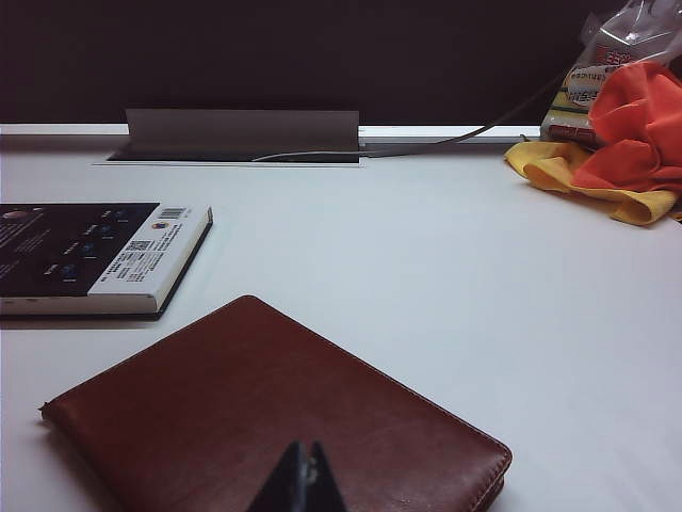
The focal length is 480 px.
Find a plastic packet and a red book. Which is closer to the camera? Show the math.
Plastic packet: at (613, 48), depth ≈ 68.1 cm
Red book: at (265, 405), depth ≈ 27.7 cm
Depths: 27.7 < 68.1
Closer to the camera: red book
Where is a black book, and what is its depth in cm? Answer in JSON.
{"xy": [91, 250], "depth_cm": 43.5}
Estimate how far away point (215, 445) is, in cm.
25.4
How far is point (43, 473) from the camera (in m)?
0.264
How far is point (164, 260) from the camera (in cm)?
42.0
